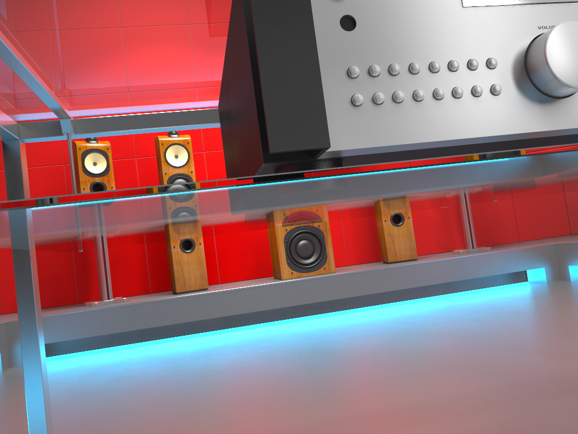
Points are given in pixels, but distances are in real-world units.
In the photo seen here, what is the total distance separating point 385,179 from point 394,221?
11.2ft

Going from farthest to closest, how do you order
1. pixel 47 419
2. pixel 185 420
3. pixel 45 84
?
pixel 185 420 > pixel 47 419 > pixel 45 84

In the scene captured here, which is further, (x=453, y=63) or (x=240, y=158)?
(x=240, y=158)

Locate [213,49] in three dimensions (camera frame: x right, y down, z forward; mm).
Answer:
(-91, -200, 597)

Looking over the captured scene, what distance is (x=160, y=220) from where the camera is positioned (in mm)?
418

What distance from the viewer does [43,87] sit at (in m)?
0.61

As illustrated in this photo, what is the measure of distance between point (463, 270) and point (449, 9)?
3.09 metres

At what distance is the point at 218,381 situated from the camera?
5.92ft

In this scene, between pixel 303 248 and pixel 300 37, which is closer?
pixel 300 37

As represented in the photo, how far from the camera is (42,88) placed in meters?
0.61

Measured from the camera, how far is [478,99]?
13.5 inches

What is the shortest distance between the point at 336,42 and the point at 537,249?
3.43m

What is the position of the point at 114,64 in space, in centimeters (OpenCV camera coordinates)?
(-21, -18, 60)

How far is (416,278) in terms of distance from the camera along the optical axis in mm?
3161

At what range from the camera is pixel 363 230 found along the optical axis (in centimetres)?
395

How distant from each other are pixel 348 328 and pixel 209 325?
3.19ft

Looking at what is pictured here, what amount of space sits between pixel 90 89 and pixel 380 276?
2.64 m

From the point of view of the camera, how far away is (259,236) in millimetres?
3800

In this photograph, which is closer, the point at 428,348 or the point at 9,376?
the point at 428,348

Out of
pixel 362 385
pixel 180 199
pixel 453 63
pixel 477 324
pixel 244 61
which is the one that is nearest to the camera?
pixel 180 199

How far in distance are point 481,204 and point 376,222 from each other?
3.52 ft

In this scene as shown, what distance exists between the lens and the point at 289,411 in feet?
4.48

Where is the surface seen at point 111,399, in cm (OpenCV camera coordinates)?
(-62, 64, 175)
